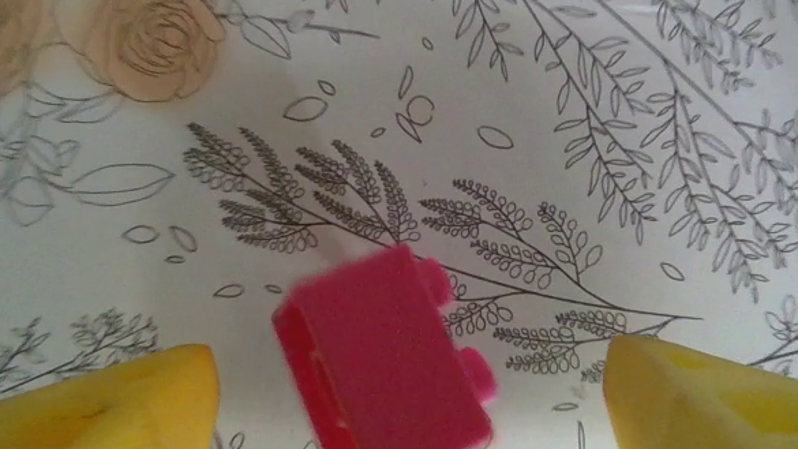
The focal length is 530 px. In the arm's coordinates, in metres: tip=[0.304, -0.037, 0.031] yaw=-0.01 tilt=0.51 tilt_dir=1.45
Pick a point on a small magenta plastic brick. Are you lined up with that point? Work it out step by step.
Small magenta plastic brick: at (393, 397)
Where the gripper would land: (410, 367)
Gap right in the picture ≈ -0.003 m
Gap up in the picture ≈ 0.000 m
Picture right, in the arm's axes = (cos(yaw), sin(yaw)) = (cos(-0.01), sin(-0.01)) = (1.000, -0.010)
Picture up, in the arm's axes = (-sin(yaw), cos(yaw)) = (0.010, 1.000)
Move = gap right × picture right + gap up × picture up = -0.003 × (1.000, -0.010) + 0.000 × (0.010, 1.000) = (-0.003, 0.000) m
Goal = tip + move = (0.304, -0.037) + (-0.003, 0.000) = (0.301, -0.037) m
Length of the move = √((-0.003)² + 0.000²) = 0.003 m
Lined up (within 0.02 m)? 0.003 < 0.02, so yes
